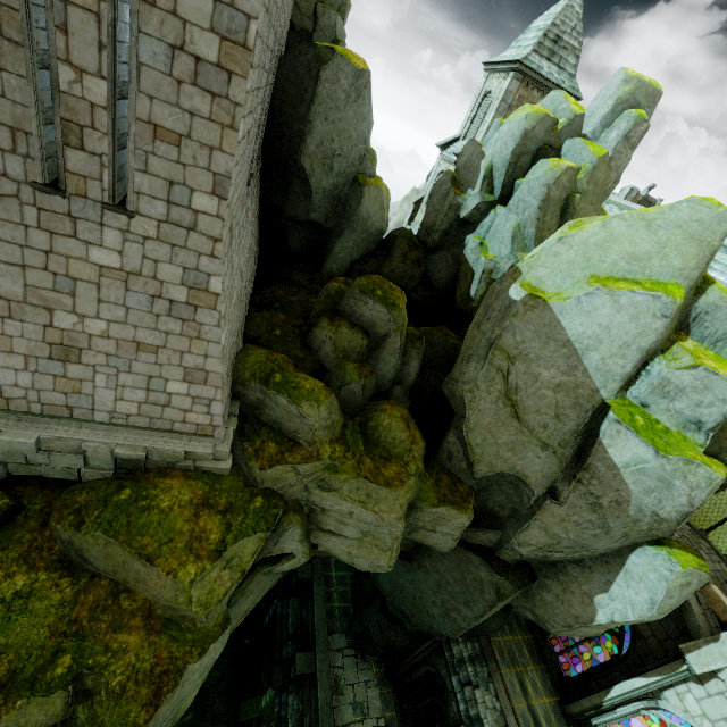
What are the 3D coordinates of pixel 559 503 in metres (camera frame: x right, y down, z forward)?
(5.54, 3.96, 10.27)

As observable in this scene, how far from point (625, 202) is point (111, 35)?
3126 cm

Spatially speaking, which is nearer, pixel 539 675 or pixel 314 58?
pixel 314 58

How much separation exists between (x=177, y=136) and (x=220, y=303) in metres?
2.85

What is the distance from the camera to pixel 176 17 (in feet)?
16.1

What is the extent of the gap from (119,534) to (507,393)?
9957mm

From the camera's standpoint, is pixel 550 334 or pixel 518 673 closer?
pixel 550 334

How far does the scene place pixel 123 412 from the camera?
7941 millimetres

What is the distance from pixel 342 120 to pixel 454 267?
27.3 feet

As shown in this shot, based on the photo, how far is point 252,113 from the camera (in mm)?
7223

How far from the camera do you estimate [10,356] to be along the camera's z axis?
22.7 feet

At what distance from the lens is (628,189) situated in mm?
31109

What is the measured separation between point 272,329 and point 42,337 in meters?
6.37

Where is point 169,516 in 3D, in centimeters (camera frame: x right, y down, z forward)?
(-414, 327, 778)

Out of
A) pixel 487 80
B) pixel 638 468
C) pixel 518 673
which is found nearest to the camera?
pixel 638 468

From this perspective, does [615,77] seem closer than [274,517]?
No

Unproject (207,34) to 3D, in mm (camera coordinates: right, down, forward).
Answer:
(-2170, -4569, 5051)

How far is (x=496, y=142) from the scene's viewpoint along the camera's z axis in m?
16.0

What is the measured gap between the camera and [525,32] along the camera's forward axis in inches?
1029

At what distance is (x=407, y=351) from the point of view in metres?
13.2

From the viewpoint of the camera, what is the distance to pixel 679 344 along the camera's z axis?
9.05 metres

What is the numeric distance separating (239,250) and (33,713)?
9.46 metres

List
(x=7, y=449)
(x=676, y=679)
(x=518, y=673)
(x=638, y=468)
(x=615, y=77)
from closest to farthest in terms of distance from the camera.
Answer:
1. (x=7, y=449)
2. (x=638, y=468)
3. (x=676, y=679)
4. (x=518, y=673)
5. (x=615, y=77)
